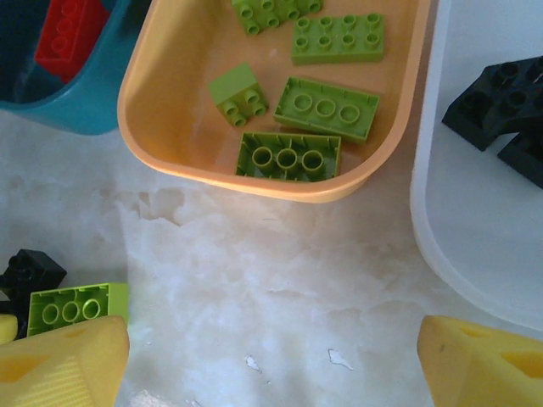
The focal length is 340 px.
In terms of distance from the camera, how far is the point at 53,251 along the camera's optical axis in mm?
261

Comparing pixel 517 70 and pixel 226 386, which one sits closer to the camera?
pixel 517 70

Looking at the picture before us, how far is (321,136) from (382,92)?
6.0cm

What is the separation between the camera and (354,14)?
0.245 meters

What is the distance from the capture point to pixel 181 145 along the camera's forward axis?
24.2cm

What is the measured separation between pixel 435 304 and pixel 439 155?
0.091 meters

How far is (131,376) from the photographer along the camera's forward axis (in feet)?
0.726

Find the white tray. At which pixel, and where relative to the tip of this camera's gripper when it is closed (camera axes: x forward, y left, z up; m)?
(458, 213), offset (0.104, -0.111, 0.032)

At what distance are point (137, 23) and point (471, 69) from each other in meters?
0.229

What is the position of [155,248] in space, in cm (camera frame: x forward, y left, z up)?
(24.1, 8.4, -3.0)

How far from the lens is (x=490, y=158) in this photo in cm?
20.0

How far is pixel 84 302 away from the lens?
0.222 m

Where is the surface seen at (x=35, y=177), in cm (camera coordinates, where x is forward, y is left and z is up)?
(28.4, 20.3, 2.5)

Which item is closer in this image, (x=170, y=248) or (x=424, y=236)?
(x=424, y=236)

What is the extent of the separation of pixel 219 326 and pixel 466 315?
0.148 m

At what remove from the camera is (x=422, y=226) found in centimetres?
14.1

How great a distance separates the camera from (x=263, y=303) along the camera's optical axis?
214 mm

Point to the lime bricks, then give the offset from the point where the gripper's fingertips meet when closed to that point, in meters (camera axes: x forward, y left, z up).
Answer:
(327, 105), offset (0.129, -0.036, 0.103)

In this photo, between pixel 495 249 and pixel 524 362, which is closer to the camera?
pixel 524 362
